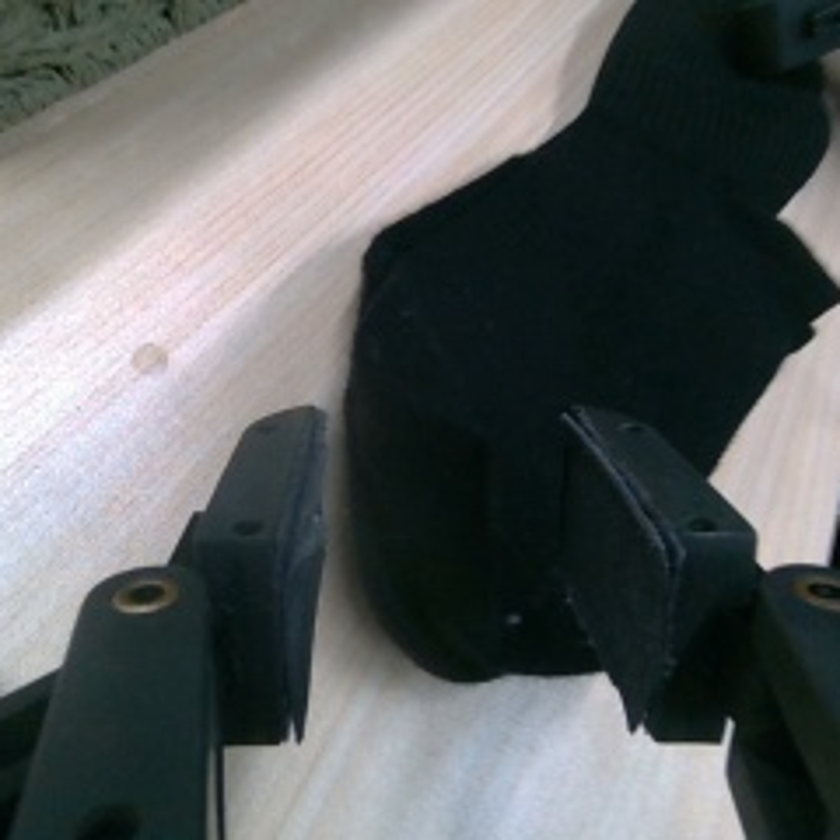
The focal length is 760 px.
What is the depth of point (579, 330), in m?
0.179
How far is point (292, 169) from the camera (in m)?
0.165
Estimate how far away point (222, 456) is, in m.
0.132
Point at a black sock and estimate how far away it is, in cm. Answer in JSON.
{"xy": [607, 299], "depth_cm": 18.8}
